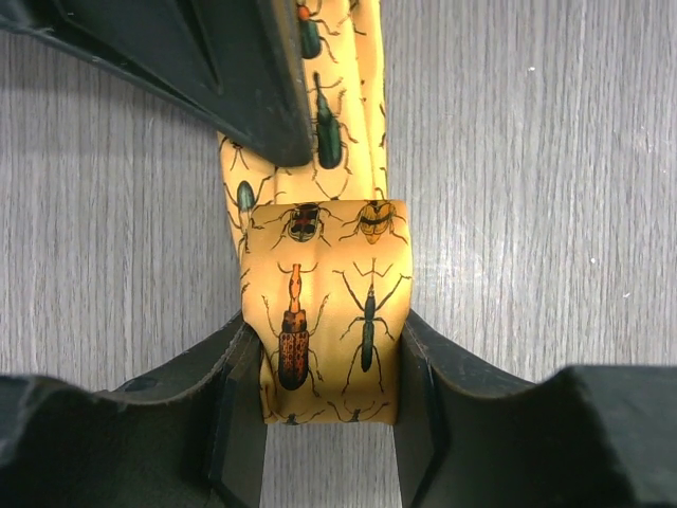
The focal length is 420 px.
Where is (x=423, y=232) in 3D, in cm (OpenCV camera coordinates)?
(3.1, -0.9, 15.4)

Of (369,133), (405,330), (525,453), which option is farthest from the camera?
(369,133)

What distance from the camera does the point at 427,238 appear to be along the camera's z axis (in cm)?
15.5

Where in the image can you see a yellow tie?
[328, 307]

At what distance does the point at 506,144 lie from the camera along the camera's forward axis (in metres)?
0.155

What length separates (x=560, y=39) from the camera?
0.507ft

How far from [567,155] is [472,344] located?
0.261ft

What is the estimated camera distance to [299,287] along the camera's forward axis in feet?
0.352

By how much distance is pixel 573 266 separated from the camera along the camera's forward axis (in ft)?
0.509

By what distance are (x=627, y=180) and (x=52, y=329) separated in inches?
8.79

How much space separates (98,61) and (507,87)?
13.5cm

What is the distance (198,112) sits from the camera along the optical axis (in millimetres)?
122

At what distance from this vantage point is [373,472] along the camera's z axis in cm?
5.7

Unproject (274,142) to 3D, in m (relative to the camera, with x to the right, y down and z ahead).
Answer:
(-0.020, -0.035, 0.129)

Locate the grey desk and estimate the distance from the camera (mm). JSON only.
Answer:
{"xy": [529, 211], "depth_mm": 155}

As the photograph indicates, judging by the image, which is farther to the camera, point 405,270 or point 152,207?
point 152,207

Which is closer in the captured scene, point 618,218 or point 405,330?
point 405,330

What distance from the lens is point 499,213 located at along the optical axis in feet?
0.508

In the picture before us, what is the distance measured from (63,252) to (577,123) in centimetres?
19.8
